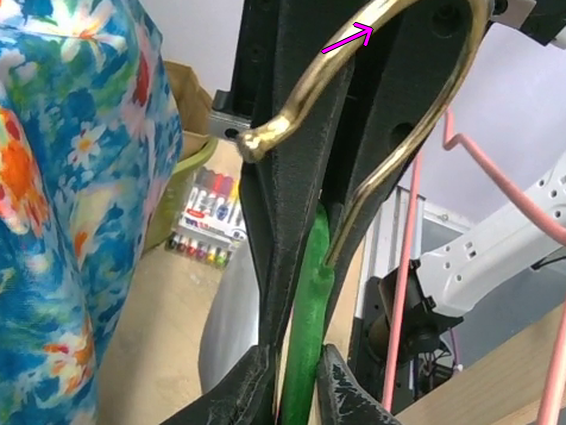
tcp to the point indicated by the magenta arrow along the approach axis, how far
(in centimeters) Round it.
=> About 5 cm
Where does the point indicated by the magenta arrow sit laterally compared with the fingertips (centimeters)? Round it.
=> Right 2 cm
